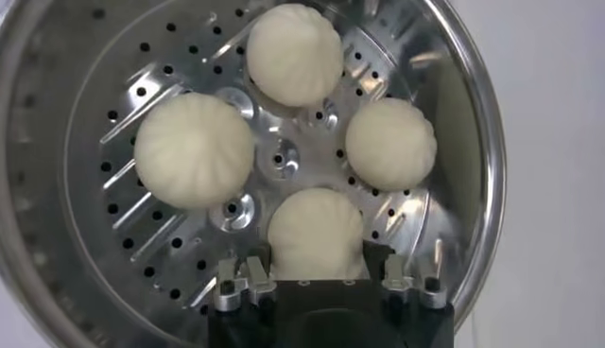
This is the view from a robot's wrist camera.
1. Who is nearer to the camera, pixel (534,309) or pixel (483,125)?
Going with pixel (483,125).
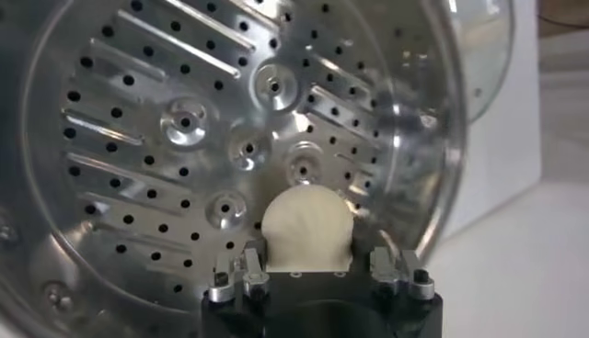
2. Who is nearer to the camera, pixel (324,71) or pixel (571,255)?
Going with pixel (324,71).
